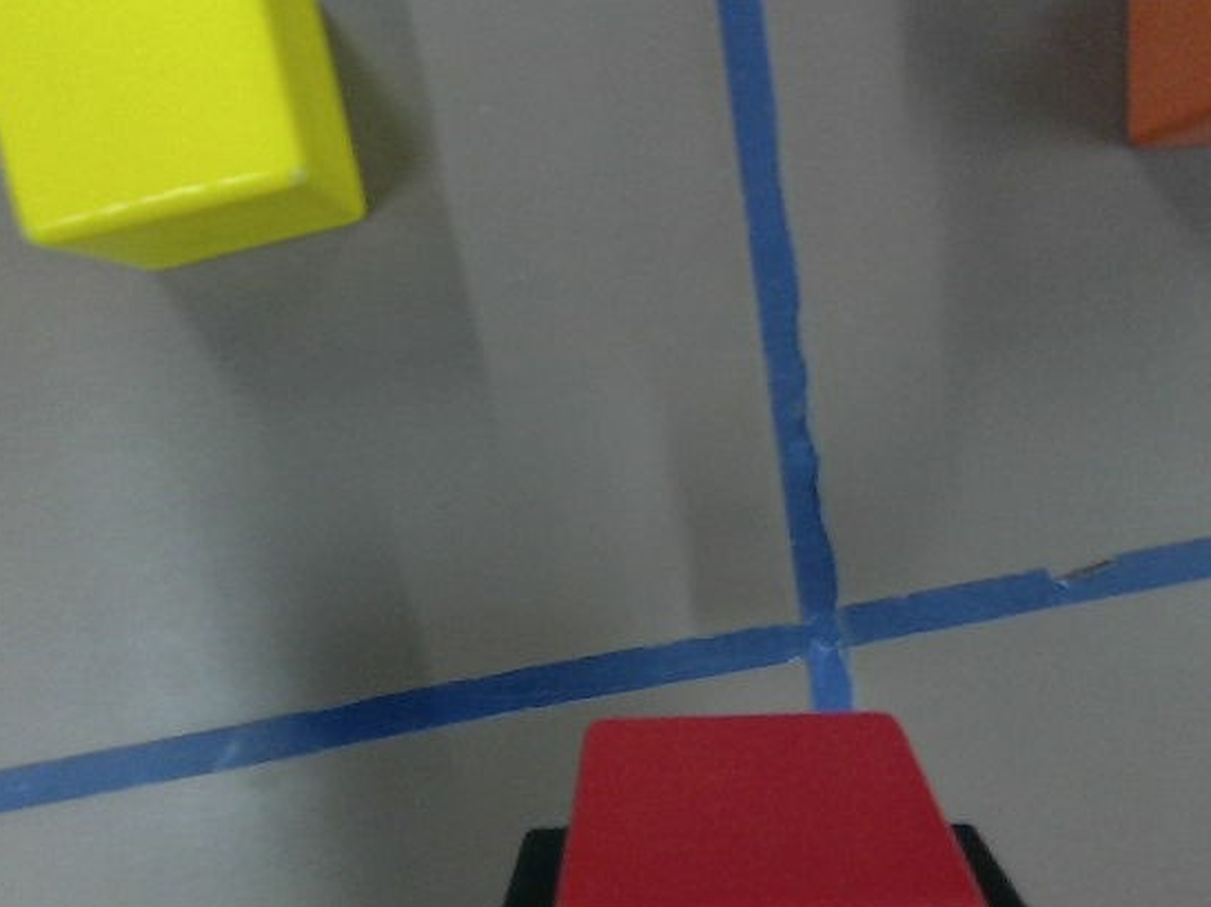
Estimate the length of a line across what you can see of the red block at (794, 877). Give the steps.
Real span: about 5.1 cm
Edges: (557, 877), (974, 877)
Span in the image = 974 - 557 = 417 px
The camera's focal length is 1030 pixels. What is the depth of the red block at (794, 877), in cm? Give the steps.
Distance = focal length * real span / span in the image = 1030 * 5.1 / 417 = 12.6 cm
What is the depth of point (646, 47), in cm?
20.8
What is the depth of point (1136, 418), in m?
0.223
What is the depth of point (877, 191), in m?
0.214
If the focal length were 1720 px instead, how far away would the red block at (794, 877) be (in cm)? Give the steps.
Distance = focal length * real span / span in the image = 1720 * 5.1 / 417 = 21.0 cm
